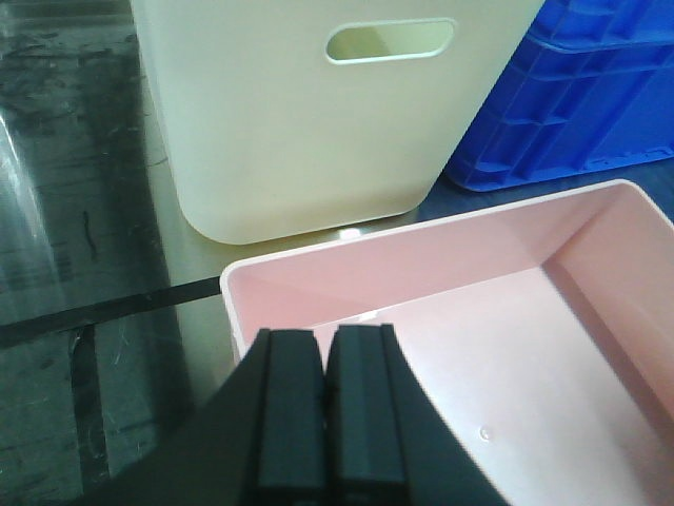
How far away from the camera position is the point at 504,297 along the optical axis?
427mm

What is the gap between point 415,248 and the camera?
34.9cm

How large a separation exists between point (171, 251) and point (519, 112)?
306mm

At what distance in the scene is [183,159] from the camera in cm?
34.3

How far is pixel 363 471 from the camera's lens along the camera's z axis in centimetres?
7.2

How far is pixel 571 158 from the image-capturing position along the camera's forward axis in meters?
0.52

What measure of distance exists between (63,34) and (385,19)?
17.52 inches

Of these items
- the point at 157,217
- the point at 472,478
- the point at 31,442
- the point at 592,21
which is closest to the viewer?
the point at 472,478

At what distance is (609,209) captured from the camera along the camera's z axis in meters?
0.40

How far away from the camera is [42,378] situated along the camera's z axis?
34.5cm

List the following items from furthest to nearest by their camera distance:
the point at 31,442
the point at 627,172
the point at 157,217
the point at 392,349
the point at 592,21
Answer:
the point at 627,172 → the point at 157,217 → the point at 592,21 → the point at 31,442 → the point at 392,349

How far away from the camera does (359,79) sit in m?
0.31

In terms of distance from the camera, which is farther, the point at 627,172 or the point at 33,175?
the point at 627,172

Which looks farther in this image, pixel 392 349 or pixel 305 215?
pixel 305 215

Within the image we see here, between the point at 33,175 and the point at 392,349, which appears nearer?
the point at 392,349

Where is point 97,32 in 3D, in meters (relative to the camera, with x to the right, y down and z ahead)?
(-0.253, -0.221, 0.581)

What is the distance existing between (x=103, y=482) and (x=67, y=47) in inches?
17.66

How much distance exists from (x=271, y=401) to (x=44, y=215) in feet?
1.32

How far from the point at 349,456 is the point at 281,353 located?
0.096 feet

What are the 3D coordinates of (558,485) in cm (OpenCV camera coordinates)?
(15.3, 16.7, 34.0)

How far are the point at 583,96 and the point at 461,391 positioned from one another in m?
0.26

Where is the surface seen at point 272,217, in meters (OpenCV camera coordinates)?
(-0.041, -0.010, 0.402)

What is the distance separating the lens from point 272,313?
0.35 meters
